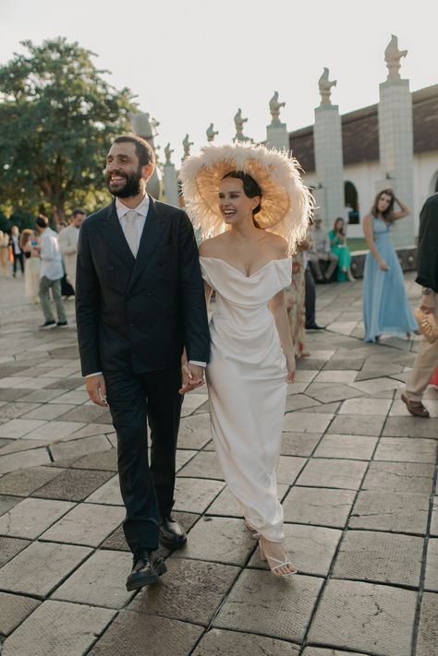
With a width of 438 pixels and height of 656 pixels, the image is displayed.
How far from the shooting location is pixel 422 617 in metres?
2.67

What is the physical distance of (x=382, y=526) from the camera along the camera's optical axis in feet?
11.3

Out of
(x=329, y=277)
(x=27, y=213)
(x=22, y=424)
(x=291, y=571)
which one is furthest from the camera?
(x=27, y=213)

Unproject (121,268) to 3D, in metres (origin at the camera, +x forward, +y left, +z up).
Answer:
(3.04, 0.46, 0.28)

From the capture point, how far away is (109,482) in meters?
4.36

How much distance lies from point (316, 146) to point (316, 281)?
681cm

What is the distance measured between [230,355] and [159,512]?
3.04 feet

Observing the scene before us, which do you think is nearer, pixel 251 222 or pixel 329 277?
pixel 251 222

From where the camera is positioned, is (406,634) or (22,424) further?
(22,424)

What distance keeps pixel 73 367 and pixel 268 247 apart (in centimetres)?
552

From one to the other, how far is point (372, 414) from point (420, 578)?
2484 mm

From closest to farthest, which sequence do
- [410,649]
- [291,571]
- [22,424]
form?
[410,649], [291,571], [22,424]

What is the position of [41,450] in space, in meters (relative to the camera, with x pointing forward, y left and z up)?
(5.18, 1.42, -0.98)

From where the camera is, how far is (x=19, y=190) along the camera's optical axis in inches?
1371

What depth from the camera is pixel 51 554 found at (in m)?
3.44

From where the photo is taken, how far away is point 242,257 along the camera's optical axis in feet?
10.7

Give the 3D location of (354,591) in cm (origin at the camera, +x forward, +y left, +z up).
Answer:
(288, -60, -118)

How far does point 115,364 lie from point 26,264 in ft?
38.0

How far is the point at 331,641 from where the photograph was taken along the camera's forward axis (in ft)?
8.40

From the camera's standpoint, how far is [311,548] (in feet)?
10.8

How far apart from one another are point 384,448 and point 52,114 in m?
30.5

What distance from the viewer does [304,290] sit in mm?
7852
